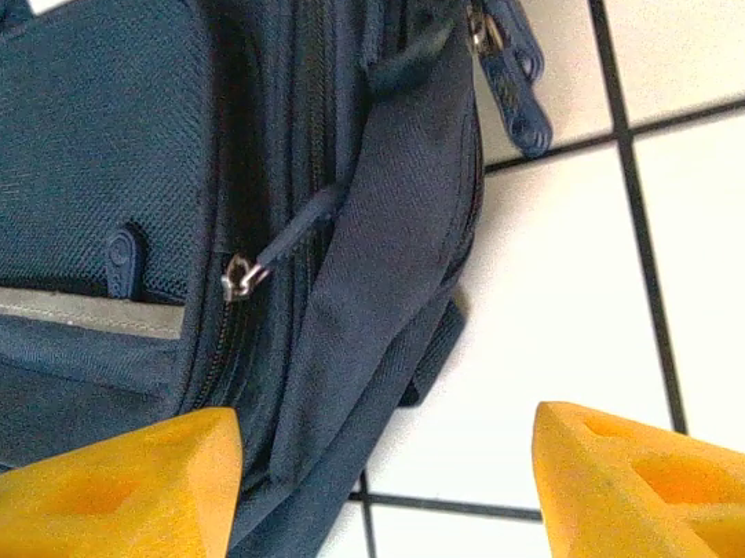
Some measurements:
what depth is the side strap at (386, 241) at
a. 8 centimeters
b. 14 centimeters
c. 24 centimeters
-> b
